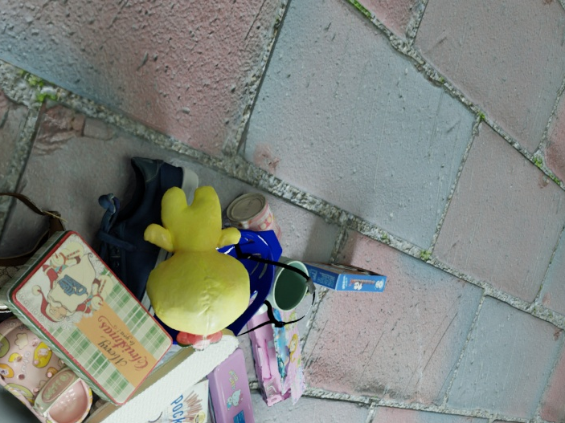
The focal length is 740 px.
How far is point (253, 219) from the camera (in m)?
1.11
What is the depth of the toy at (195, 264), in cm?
93.4
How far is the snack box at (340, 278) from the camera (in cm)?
133.7
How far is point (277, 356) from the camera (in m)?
1.23
